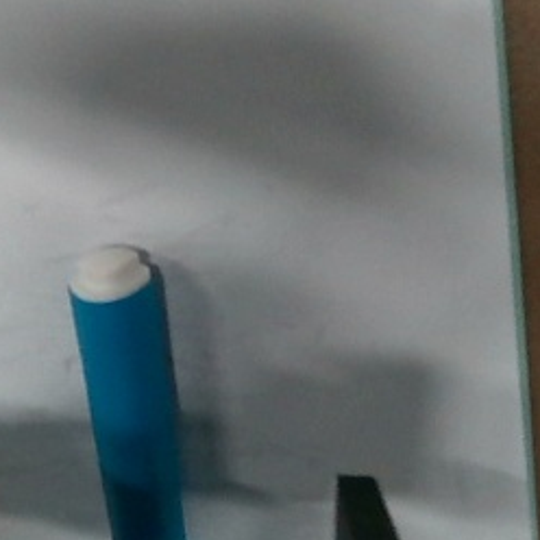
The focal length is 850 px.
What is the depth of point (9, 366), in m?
0.173
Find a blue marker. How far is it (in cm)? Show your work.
Position in the image: (127, 469)
Edge pixels: (106, 494), (183, 481)
Span in pixels = √((183 − 106)² + (494 − 481)²) = 78 px
Physical span ≈ 1.6 cm
Depth = focal length × physical span ÷ span in pixels = 850 × 1.6 ÷ 78 = 17.4 cm
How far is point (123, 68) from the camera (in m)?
0.154
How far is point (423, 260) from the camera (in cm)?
16.2
